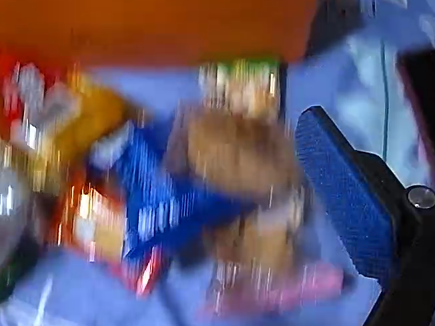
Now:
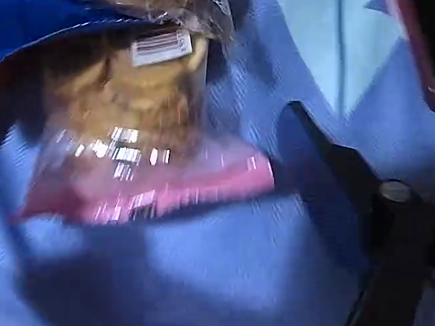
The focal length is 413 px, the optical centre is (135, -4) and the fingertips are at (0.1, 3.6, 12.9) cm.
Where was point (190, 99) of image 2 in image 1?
[294, 244]
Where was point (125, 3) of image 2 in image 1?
[257, 196]
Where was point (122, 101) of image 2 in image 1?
[255, 249]
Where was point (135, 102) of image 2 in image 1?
[263, 249]
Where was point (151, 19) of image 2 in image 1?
[271, 202]
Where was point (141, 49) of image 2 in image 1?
[264, 215]
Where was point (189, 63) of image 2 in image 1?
[292, 223]
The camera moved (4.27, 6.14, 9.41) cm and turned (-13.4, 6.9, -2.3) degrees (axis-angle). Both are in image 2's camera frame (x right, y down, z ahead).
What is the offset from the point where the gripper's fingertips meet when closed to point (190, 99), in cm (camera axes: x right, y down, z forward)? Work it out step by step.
Same point in image 1: (294, 244)
Lens distortion: too large to triangulate
Depth: about 14.0 cm
Right of the camera = (x - centre x) * depth / focal length = (190 - 135) * 14.0 / 413 = 1.9 cm
Down from the camera = (y - centre y) * depth / focal length = (99 - (-4)) * 14.0 / 413 = 3.5 cm
Offset = (right, down, depth) - fingertips = (1.9, 3.5, 14.0) - (0.1, 3.6, 12.9) = (1.8, -0.1, 1.1) cm
Between the fingers? maybe
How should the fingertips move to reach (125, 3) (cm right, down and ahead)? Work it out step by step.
Same point in image 1: (257, 196)
Lens distortion: too large to triangulate
Depth: about 14.0 cm
Right of the camera = (x - centre x) * depth / focal length = (125 - 135) * 14.0 / 413 = -0.3 cm
Down from the camera = (y - centre y) * depth / focal length = (3 - (-4)) * 14.0 / 413 = 0.2 cm
Offset = (right, down, depth) - fingertips = (-0.3, 0.2, 14.0) - (0.1, 3.6, 12.9) = (-0.4, -3.4, 1.1) cm
Between the fingers? no
